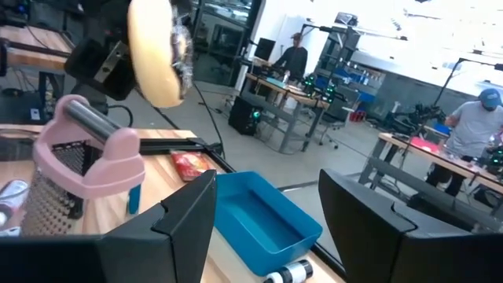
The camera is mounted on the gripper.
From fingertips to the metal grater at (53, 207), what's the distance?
27.8 centimetres away.
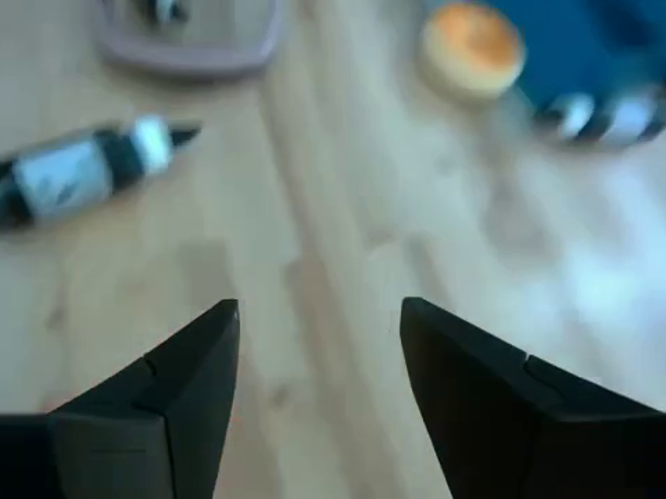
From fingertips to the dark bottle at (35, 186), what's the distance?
17.4 centimetres away.
